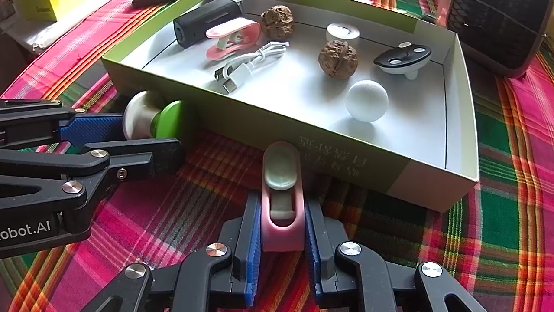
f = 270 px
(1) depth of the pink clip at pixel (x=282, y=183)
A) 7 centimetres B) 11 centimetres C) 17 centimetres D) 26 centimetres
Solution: B
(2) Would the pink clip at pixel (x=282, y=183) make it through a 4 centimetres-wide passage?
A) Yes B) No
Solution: A
